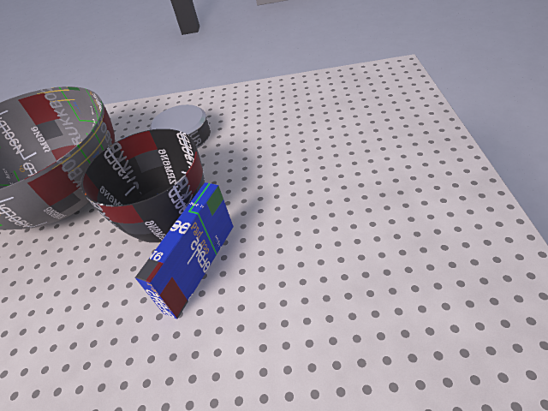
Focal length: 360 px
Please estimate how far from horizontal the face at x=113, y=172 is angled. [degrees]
Roughly 83°.
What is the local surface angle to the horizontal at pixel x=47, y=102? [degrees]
Roughly 85°.
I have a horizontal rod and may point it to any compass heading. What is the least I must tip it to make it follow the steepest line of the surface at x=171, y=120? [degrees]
Roughly 0°.
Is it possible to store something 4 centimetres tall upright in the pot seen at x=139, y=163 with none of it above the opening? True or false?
True.
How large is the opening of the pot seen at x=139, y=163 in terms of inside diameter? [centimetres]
Roughly 12 centimetres.
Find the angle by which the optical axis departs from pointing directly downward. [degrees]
Roughly 44°.
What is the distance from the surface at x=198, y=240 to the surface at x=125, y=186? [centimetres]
Roughly 16 centimetres.
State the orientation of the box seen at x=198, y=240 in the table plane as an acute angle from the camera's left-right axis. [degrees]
Roughly 67°.
